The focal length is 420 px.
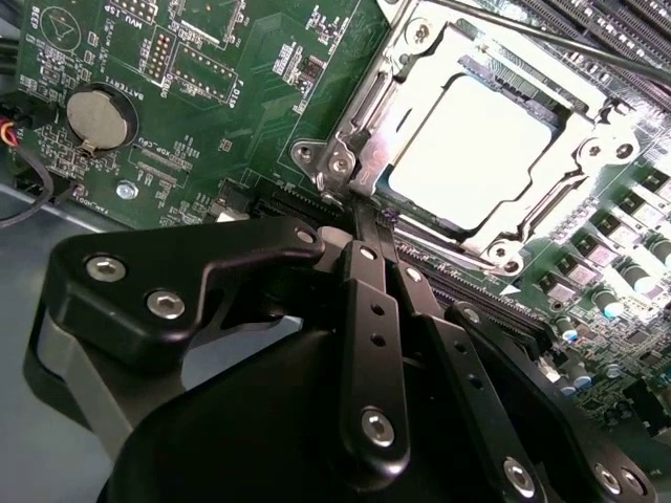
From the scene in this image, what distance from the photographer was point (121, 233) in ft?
0.262

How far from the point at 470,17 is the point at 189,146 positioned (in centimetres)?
10.0

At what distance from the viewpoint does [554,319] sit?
0.182 meters

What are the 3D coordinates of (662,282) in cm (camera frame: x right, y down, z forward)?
(13.5, 1.4, 16.9)

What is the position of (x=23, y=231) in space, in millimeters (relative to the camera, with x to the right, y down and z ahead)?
(-108, -6, 143)

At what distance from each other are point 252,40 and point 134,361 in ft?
0.339

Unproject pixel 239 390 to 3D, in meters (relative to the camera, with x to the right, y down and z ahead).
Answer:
(-0.015, 0.023, 0.067)

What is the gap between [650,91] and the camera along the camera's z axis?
5.04 inches

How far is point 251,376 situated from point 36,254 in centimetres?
11.3

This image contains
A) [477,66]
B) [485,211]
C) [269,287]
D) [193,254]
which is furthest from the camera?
[485,211]

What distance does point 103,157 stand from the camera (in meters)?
0.151

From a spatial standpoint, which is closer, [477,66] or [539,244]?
[477,66]

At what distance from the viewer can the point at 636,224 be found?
15.2 cm

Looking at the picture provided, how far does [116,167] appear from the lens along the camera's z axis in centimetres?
15.3

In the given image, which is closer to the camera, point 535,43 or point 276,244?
point 276,244

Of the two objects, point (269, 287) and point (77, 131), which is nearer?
point (269, 287)

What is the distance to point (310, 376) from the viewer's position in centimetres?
7.6

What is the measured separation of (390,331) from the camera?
0.087m

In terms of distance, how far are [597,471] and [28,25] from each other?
0.621ft

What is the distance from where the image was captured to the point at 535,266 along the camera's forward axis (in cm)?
16.7

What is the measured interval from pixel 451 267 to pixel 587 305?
0.064 metres

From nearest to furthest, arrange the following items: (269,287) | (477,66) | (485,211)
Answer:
1. (269,287)
2. (477,66)
3. (485,211)

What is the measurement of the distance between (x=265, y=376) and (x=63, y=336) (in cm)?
3.4
